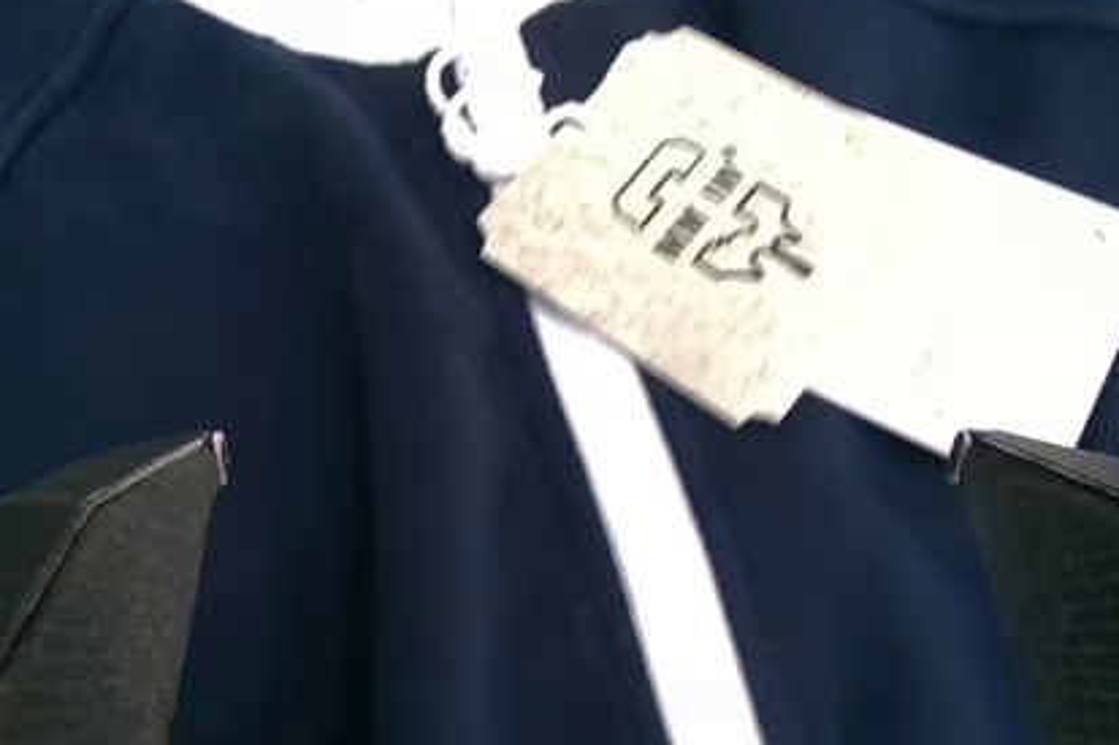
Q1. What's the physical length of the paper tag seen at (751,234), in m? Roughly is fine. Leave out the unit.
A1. 0.10

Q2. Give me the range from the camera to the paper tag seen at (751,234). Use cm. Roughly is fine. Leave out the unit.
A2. 19

